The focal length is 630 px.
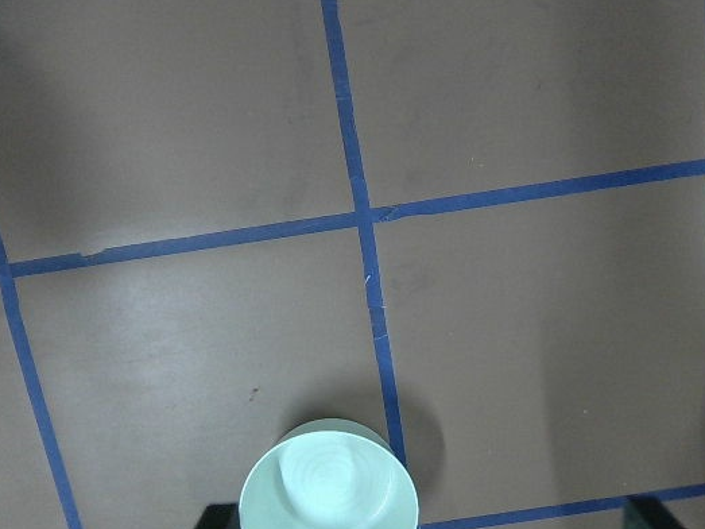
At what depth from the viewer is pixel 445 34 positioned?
0.393 meters

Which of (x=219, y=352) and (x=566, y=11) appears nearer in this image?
(x=566, y=11)

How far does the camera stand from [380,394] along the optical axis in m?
0.441

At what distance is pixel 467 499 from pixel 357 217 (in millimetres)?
224

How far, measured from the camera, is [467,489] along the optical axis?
45.4 centimetres

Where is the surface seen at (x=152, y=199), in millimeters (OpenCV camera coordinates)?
(-130, -43, 419)

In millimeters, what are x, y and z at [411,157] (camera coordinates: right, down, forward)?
(39, -69, 408)

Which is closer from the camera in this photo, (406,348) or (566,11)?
(566,11)

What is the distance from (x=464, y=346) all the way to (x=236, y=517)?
30.9 centimetres

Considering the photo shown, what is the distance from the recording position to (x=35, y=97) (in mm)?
408

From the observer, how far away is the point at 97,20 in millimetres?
398

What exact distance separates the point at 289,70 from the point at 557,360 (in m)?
0.265

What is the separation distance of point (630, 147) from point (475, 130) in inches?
4.02

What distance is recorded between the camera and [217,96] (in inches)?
15.92

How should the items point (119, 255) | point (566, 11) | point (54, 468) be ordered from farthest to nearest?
point (54, 468)
point (119, 255)
point (566, 11)

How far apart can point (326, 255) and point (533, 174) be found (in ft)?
0.479

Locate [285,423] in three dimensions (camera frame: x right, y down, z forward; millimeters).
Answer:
(-48, 113, 448)

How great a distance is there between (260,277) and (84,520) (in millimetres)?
231

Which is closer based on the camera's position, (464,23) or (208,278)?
(464,23)

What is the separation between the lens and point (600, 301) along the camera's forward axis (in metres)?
0.424

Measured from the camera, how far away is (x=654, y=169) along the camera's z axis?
1.330 feet

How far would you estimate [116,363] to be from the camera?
442 millimetres

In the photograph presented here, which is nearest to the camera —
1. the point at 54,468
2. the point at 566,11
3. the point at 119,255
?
the point at 566,11
